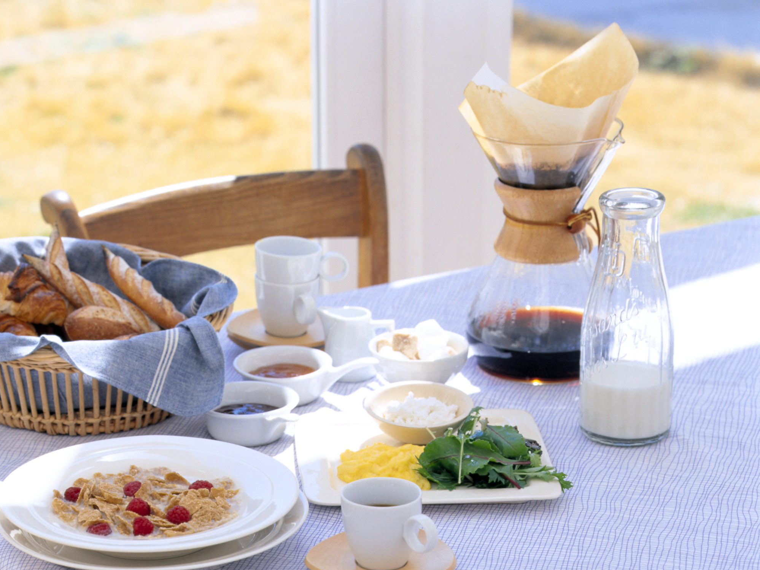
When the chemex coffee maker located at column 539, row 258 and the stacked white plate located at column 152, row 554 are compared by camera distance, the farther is the chemex coffee maker.
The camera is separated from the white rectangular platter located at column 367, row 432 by 1.56 metres.
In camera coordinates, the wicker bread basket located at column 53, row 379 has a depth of 1.54 metres.
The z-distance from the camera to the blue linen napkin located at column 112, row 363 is 1.51 metres.
